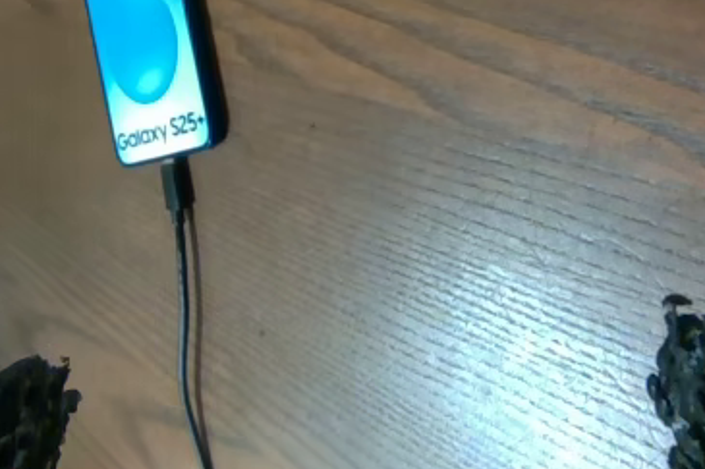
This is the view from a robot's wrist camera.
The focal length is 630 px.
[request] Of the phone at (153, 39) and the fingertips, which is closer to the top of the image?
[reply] the phone at (153, 39)
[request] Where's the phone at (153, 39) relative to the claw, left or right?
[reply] left
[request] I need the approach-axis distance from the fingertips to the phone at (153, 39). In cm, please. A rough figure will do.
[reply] 21
